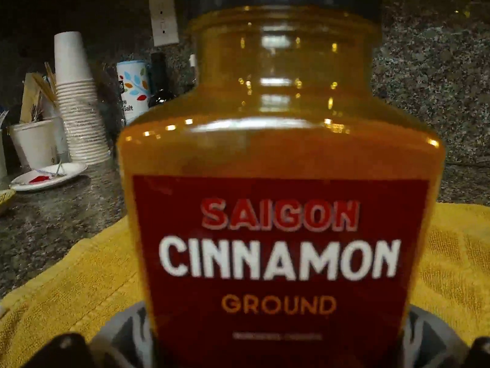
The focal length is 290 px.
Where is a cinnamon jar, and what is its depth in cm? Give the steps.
Pixel: (278, 173)
Opposite edges: (128, 213), (445, 158)
Size in the image = √((445 - 128)² + (213 - 158)²) = 322 px
Real size ≈ 7.4 cm
Depth = focal length · real size / size in the image = 290 · 7.4 / 322 = 6.7 cm
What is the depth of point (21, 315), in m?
0.20
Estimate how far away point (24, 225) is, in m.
0.35
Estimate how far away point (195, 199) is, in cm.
6.3
